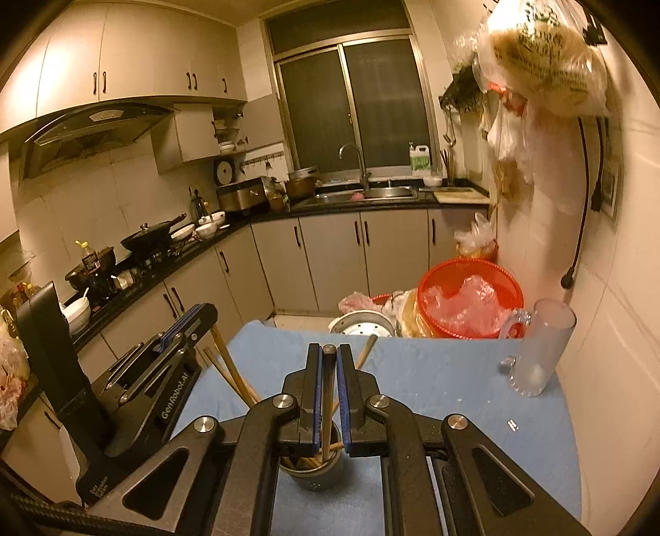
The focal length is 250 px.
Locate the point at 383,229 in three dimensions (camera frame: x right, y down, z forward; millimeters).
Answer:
(316, -306, 1332)

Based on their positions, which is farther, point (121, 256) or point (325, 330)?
point (325, 330)

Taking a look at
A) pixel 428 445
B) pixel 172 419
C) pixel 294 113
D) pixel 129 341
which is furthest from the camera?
pixel 294 113

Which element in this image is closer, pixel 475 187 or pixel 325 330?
pixel 475 187

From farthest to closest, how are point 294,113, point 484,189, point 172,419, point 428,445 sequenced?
1. point 294,113
2. point 484,189
3. point 172,419
4. point 428,445

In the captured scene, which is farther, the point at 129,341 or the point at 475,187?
the point at 475,187

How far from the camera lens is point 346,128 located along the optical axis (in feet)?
5.416

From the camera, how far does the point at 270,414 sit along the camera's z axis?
0.070 metres

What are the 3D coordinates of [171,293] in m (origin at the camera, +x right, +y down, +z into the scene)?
(-0.708, 0.040, 1.015)

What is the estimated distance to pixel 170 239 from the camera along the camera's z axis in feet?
4.160

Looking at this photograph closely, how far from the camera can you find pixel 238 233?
1470 millimetres

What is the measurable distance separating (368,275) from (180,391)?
1.446 metres

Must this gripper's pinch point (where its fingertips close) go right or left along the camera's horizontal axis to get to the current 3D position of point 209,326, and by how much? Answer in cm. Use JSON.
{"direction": "left", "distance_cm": 9.6}

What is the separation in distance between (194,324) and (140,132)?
61.66 inches

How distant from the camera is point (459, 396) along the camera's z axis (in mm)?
341

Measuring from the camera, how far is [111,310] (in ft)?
2.339

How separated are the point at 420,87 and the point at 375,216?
1.143 m

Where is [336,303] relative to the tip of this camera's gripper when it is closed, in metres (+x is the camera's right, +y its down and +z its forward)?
(0.076, 0.086, 1.574)

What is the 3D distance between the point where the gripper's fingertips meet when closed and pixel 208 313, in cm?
12.1

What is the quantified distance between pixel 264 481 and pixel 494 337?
670 millimetres

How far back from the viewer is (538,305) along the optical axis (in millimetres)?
278

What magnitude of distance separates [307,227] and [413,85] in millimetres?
1343

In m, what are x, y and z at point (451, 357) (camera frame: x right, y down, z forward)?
(0.234, 0.135, 0.417)

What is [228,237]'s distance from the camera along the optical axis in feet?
4.565

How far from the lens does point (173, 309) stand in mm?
1025

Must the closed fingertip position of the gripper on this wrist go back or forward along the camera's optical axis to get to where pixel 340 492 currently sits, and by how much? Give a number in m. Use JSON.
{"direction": "forward", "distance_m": 0.119}

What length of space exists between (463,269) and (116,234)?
176.7 centimetres
